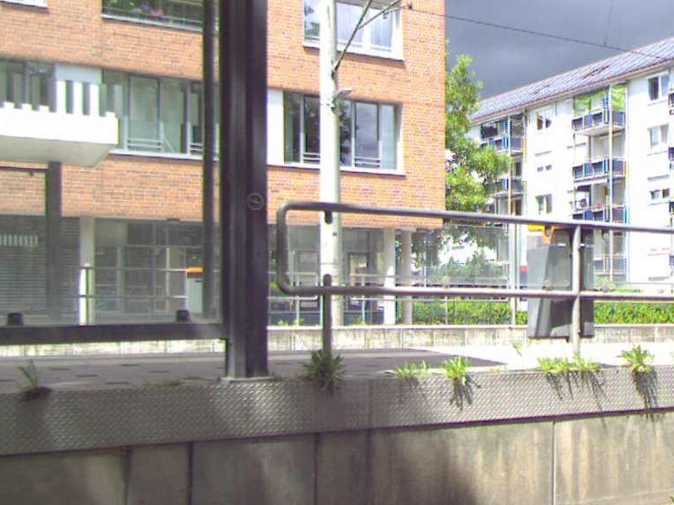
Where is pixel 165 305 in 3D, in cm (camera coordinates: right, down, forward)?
(-80, 24, 426)

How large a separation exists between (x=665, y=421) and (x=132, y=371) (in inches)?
128

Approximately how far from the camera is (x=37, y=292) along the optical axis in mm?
4114

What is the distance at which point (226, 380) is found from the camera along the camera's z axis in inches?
166

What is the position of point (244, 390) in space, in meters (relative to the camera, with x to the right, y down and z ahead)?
(-0.43, 0.64, 4.25)

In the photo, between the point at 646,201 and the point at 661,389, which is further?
the point at 646,201

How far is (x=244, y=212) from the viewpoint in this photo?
4.38 meters

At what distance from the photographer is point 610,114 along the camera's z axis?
48773 millimetres

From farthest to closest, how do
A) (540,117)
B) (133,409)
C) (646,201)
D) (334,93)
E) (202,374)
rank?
1. (540,117)
2. (646,201)
3. (334,93)
4. (202,374)
5. (133,409)

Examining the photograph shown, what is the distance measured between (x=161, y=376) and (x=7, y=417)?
37.0 inches

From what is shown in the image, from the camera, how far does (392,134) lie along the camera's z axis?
914 inches

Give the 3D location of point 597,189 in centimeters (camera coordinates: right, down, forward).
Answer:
(1597, -375, 5124)

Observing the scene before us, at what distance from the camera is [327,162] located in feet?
51.4

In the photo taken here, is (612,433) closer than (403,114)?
Yes

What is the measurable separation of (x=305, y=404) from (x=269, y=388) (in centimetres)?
20

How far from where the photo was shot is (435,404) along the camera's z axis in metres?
4.67

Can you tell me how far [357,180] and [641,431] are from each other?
684 inches

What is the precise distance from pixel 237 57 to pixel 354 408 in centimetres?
180

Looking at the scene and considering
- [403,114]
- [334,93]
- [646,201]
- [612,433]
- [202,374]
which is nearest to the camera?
[202,374]

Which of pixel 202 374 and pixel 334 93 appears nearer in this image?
pixel 202 374

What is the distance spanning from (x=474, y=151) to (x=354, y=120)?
13.6 meters

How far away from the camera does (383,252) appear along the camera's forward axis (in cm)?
2285

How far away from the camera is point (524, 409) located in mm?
4851
